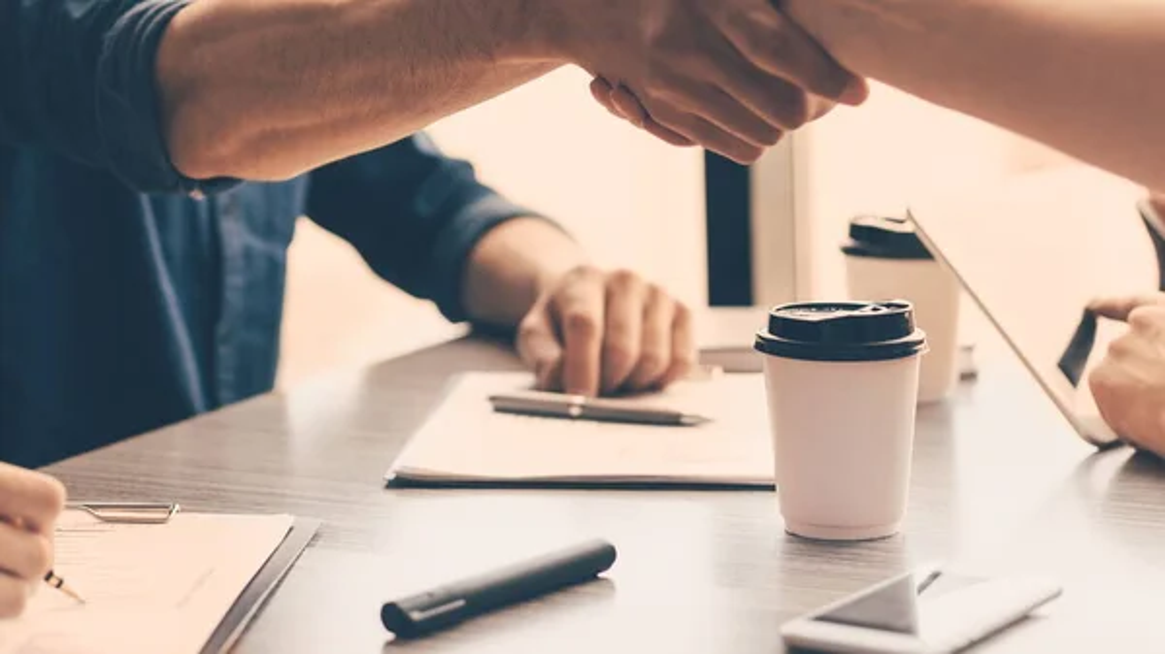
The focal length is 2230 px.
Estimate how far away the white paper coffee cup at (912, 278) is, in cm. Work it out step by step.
Opposite edges: (850, 221), (956, 378)
Physical size across the line of sight ≈ 12.3 cm
Size in the image = √((956 − 850)² + (378 − 221)²) = 189 px
Depth = focal length × physical size ÷ size in the image = 2230 × 12.3 ÷ 189 = 145.1 cm
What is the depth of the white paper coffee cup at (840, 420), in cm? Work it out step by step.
Opposite edges: (840, 301), (840, 540)
Physical size across the line of sight ≈ 11.9 cm
Size in the image = 540 − 301 = 239 px
Depth = focal length × physical size ÷ size in the image = 2230 × 11.9 ÷ 239 = 111.0 cm
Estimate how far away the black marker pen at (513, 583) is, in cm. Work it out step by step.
Opposite edges: (383, 625), (616, 557)
Physical size across the line of sight ≈ 11.0 cm
Size in the image = √((616 − 383)² + (625 − 557)²) = 243 px
Depth = focal length × physical size ÷ size in the image = 2230 × 11.0 ÷ 243 = 100.9 cm
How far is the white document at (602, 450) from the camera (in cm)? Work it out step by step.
Opposite edges: (404, 445), (772, 443)
Physical size across the line of sight ≈ 21.5 cm
Size in the image = √((772 − 404)² + (445 − 443)²) = 368 px
Depth = focal length × physical size ÷ size in the image = 2230 × 21.5 ÷ 368 = 130.3 cm
